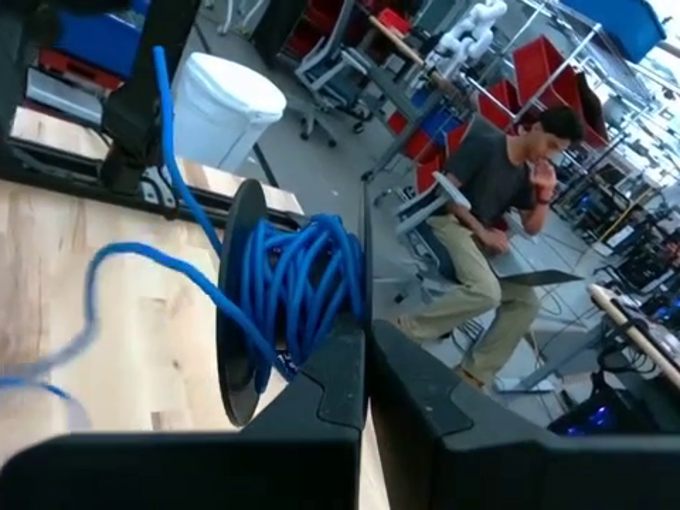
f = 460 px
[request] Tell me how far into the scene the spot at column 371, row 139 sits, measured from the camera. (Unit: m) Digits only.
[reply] 4.613
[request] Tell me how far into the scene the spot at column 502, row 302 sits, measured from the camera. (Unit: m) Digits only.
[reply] 2.192
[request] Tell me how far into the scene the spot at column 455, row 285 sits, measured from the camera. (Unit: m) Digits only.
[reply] 2.137
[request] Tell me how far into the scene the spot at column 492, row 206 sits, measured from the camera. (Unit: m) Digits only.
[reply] 2.321
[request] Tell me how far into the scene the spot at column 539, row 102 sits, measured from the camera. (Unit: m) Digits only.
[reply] 2.897
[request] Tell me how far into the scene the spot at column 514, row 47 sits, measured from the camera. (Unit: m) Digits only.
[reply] 3.126
